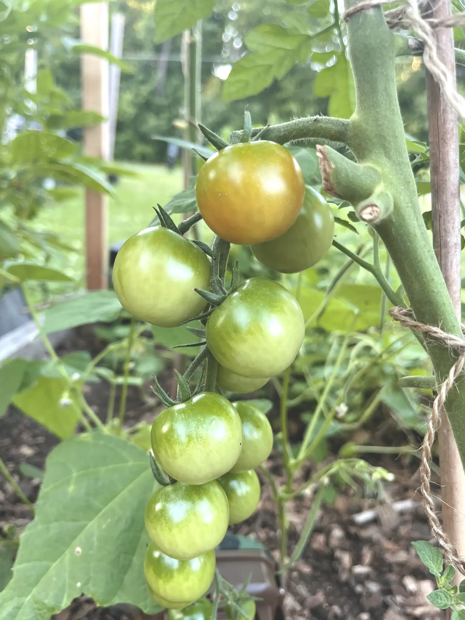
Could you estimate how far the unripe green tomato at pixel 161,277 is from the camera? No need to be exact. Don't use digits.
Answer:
Nineteen centimetres.
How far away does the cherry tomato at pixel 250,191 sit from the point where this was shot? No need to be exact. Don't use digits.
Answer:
Eighteen centimetres.
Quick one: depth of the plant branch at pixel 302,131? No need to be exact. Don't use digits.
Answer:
Nineteen centimetres.
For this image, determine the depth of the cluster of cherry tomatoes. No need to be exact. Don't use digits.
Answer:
Nineteen centimetres.
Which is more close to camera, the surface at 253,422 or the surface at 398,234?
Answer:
The surface at 398,234.
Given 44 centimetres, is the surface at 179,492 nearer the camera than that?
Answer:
Yes.
